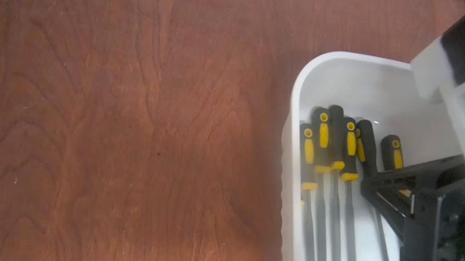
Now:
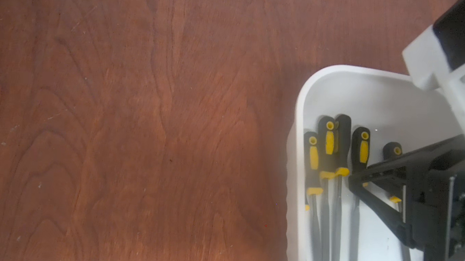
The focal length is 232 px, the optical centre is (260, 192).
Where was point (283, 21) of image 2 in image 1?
[278, 5]
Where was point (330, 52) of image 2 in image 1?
[327, 38]
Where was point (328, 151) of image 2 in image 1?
[322, 144]
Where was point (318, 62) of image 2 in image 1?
[315, 49]
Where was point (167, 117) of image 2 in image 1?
[154, 107]
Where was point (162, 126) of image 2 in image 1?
[149, 117]
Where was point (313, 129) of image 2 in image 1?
[308, 120]
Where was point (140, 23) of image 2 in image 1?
[124, 4]
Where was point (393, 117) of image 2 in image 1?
[393, 108]
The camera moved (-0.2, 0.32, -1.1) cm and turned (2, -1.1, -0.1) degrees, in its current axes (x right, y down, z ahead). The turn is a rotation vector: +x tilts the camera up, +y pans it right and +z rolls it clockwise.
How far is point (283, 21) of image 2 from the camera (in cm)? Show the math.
Same point in image 1: (278, 5)
Lens distortion: small, but non-square pixels can throw off triangulation
Depth by eye ≈ 28.4 cm
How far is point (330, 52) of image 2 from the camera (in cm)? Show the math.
Same point in image 1: (327, 38)
Lens distortion: small, but non-square pixels can throw off triangulation
Depth by eye ≈ 28.6 cm
